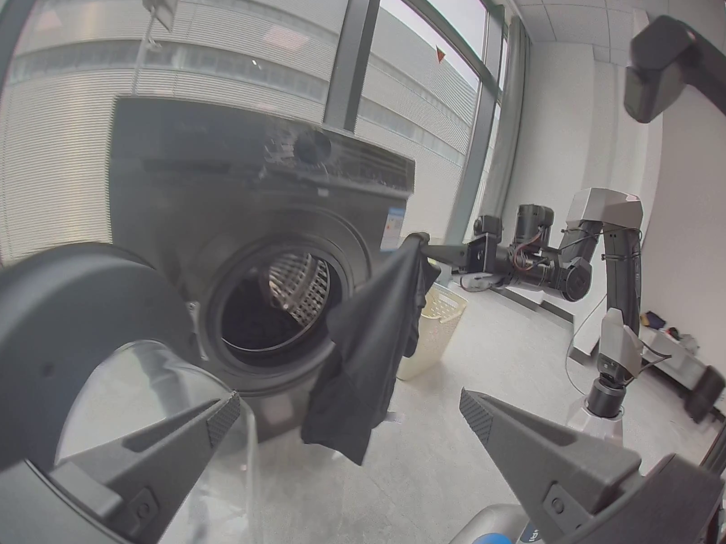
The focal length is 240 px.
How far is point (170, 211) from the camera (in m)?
0.27
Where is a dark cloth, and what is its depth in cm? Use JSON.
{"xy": [373, 329], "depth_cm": 32.1}
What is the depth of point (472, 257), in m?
0.30
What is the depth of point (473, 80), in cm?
147.8
